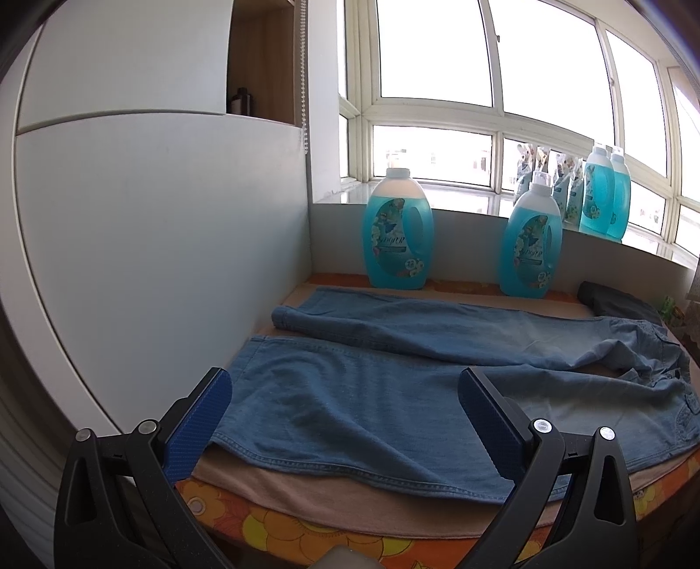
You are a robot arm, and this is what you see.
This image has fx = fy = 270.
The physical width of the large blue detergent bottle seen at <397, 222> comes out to 153 mm.
